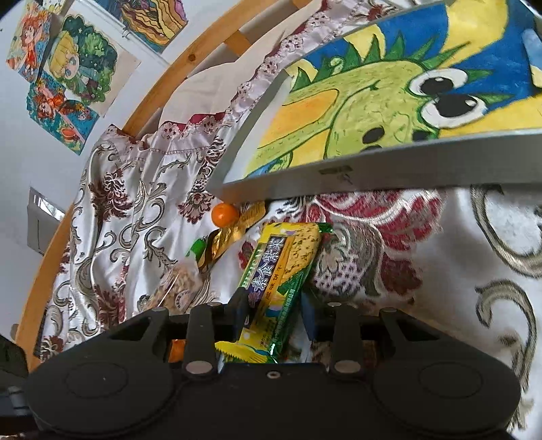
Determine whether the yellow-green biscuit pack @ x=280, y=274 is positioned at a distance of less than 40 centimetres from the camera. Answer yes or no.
yes

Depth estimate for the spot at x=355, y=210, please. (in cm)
16.5

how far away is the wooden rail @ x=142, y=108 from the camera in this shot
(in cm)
59.7

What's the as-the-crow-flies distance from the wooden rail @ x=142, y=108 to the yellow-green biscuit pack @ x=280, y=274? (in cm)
70.6

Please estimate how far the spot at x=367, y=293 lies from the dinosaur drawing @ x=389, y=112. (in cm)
14.3

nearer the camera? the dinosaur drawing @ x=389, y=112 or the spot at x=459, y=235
spot at x=459, y=235

